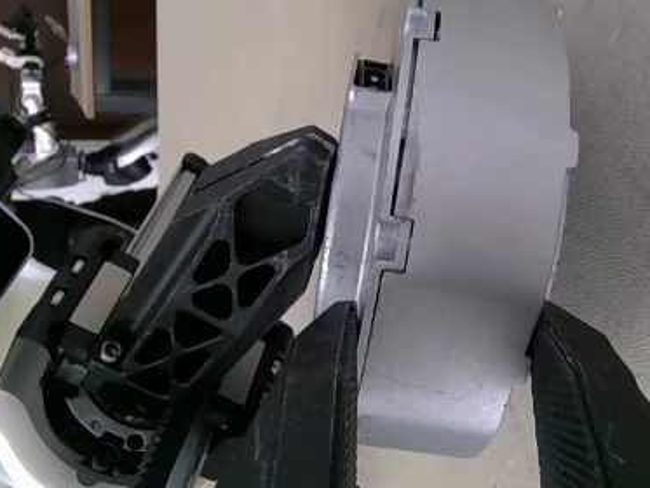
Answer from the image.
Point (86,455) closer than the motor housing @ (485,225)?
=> no
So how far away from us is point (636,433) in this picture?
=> about 7.0cm
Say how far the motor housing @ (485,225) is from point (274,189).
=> about 4.4cm
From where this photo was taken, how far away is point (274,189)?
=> about 12.0cm
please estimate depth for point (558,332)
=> about 8.7cm
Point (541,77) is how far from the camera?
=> about 9.3cm
